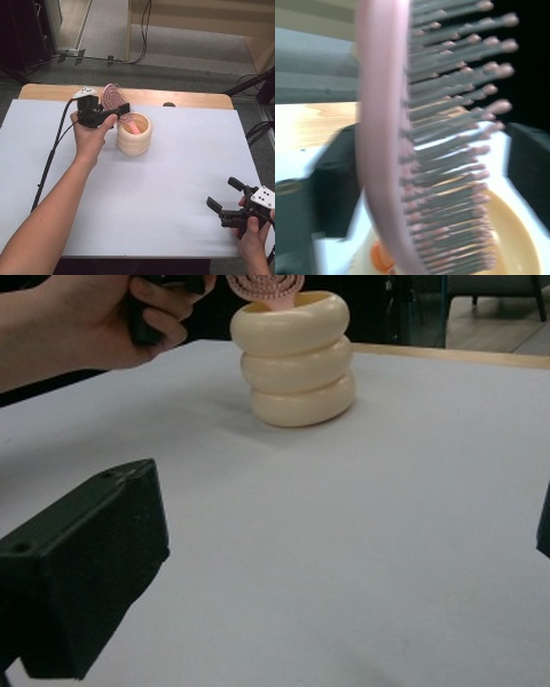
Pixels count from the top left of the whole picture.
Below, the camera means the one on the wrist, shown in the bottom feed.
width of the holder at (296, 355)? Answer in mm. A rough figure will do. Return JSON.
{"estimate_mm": 98}
